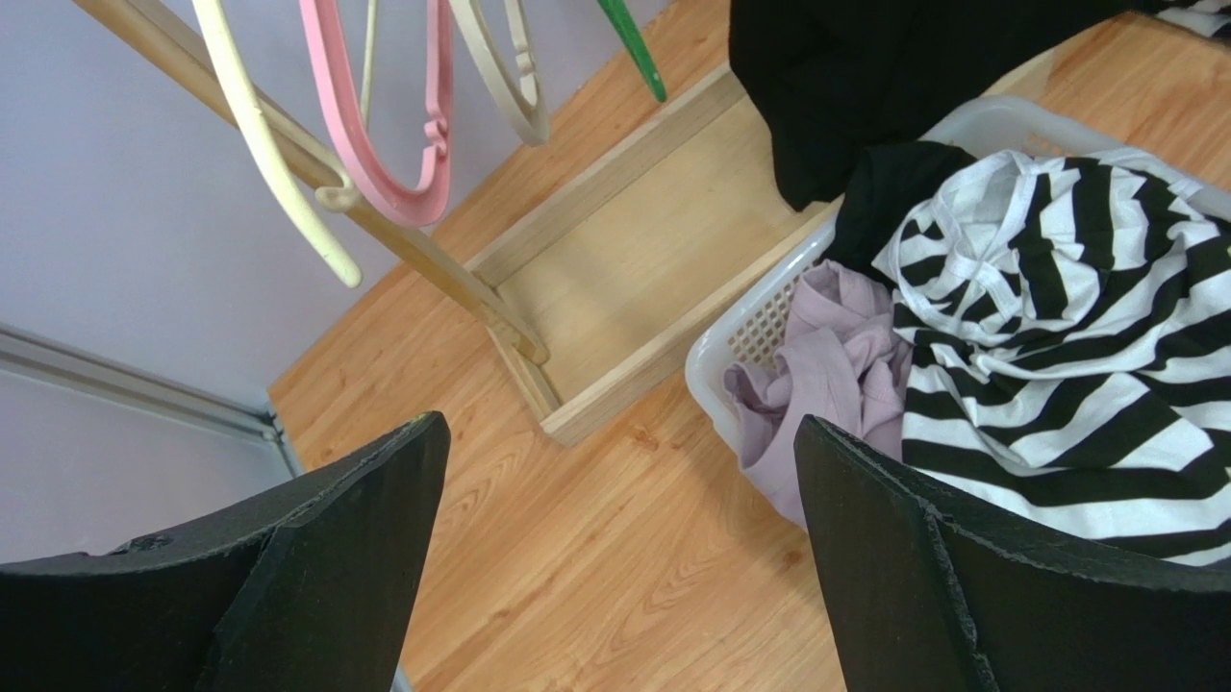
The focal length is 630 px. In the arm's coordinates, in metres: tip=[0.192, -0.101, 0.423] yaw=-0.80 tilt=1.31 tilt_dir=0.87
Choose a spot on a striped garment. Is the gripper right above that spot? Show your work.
Striped garment: pixel (1058, 262)
Spot straight below the gripper: (807, 573)
Offset right in the picture: about 0.191 m
Offset up in the picture: about 0.173 m
Picture right, in the arm's axes = (cos(yaw), sin(yaw)) = (cos(-0.80), sin(-0.80)) = (0.697, -0.717)
Picture up, in the arm's axes = (-sin(yaw), cos(yaw)) = (0.717, 0.697)
Move = offset right * picture right + offset up * picture up = 0.191 * (0.697, -0.717) + 0.173 * (0.717, 0.697) = (0.257, -0.016) m
Target = tip + move = (0.192, -0.101) + (0.257, -0.016) = (0.449, -0.117) m
Distance to move = sqrt(0.257^2 + (-0.016)^2) = 0.257 m
Lined up (within 0.02 m)? 0.257 >= 0.02, so no
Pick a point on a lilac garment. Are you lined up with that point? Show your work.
Lilac garment: pixel (843, 357)
Spot straight below the gripper: (807, 573)
Offset right in the picture: about 0.051 m
Offset up in the picture: about 0.130 m
Picture right, in the arm's axes = (cos(yaw), sin(yaw)) = (cos(-0.80), sin(-0.80)) = (0.697, -0.717)
Picture up, in the arm's axes = (-sin(yaw), cos(yaw)) = (0.717, 0.697)
Move = offset right * picture right + offset up * picture up = 0.051 * (0.697, -0.717) + 0.130 * (0.717, 0.697) = (0.129, 0.054) m
Target = tip + move = (0.192, -0.101) + (0.129, 0.054) = (0.321, -0.047) m
Distance to move = sqrt(0.129^2 + 0.054^2) = 0.140 m
Lined up (within 0.02 m)? 0.140 >= 0.02, so no
